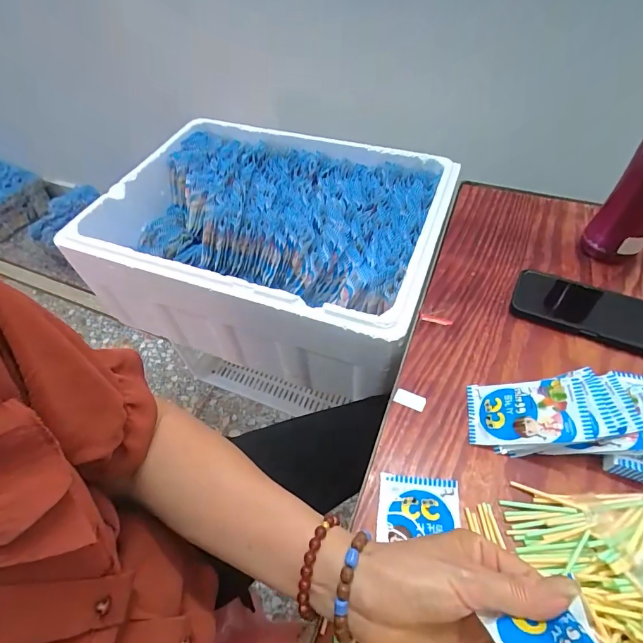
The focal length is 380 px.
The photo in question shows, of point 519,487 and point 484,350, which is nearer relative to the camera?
point 519,487

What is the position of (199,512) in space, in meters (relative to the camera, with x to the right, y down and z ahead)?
(-0.089, 0.140, 0.276)

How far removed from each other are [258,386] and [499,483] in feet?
2.819

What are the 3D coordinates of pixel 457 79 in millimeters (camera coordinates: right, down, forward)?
(182, -325, 505)

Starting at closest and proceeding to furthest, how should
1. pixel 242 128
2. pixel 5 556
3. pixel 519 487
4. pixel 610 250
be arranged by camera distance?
pixel 5 556, pixel 519 487, pixel 610 250, pixel 242 128

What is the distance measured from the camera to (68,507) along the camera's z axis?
20.6 cm

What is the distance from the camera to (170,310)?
24.08 inches

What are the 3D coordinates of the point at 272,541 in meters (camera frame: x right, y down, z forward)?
(-0.033, 0.149, 0.255)

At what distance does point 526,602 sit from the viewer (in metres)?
0.212

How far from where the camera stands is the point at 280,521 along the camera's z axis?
10.25 inches

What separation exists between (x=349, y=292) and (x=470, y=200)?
27.0 cm

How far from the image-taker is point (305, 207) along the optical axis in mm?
673

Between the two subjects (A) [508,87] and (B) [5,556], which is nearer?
(B) [5,556]

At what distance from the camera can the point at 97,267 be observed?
1.951ft

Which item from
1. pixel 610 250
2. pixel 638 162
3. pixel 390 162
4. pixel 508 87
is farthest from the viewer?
pixel 390 162

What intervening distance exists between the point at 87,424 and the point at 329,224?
0.478 meters

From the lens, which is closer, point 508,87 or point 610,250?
point 610,250

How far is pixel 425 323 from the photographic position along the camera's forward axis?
477mm

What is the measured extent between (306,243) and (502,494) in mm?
431

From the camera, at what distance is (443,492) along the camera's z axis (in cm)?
34.0

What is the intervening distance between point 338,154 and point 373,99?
0.188 meters

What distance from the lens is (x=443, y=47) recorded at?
15.89 inches

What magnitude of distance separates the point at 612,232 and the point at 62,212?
173.3 cm
